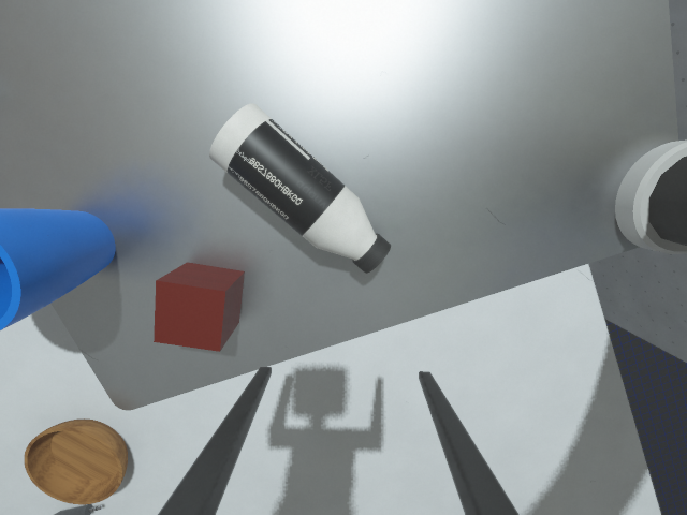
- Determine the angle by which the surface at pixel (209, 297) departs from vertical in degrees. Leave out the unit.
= 90
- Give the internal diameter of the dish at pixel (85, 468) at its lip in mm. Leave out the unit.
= 83
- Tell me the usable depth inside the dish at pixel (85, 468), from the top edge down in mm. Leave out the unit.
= 18
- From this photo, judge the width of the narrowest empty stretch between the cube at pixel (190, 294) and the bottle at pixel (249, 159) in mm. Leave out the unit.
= 62
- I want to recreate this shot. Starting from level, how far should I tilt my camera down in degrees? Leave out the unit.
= 75
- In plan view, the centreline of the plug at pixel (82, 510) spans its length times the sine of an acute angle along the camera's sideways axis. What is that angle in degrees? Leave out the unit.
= 80
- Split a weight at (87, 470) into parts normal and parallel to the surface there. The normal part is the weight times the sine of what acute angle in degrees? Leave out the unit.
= 90
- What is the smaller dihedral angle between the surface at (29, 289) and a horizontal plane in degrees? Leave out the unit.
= 87
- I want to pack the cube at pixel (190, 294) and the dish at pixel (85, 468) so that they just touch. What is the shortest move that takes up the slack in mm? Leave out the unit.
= 138
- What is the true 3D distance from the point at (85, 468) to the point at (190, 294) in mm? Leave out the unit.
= 257
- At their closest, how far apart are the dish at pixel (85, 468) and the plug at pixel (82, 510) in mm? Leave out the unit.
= 25
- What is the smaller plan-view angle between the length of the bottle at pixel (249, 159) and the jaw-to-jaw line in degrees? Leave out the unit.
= 40
